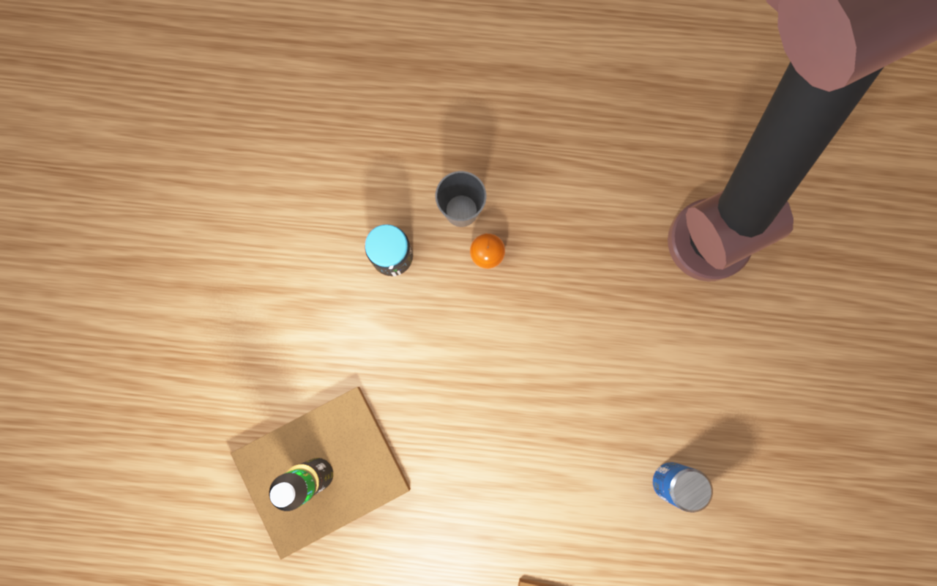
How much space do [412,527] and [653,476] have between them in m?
0.41

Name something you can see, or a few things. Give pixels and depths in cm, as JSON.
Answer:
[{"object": "bottle", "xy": [292, 489], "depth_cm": 102.0}, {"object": "jar", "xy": [389, 250], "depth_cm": 123.4}]

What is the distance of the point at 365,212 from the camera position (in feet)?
4.42

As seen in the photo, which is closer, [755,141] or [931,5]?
[931,5]

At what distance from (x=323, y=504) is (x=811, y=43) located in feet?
3.18

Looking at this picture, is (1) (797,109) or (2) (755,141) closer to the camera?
(1) (797,109)

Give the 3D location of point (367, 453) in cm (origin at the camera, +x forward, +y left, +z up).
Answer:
(126.0, 16.8, -26.6)

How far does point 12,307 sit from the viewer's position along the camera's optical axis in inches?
52.23

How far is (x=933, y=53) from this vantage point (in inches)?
54.53

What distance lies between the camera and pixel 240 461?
4.128 ft

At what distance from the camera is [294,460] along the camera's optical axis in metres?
1.26

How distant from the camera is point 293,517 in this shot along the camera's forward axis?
1.25m

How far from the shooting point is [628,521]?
1.27 m

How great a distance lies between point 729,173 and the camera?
1356mm

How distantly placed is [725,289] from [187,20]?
1089mm

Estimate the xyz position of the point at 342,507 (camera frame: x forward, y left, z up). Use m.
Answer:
(1.248, 0.208, -0.353)

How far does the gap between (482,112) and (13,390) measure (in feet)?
3.11

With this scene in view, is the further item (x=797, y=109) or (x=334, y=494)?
(x=334, y=494)
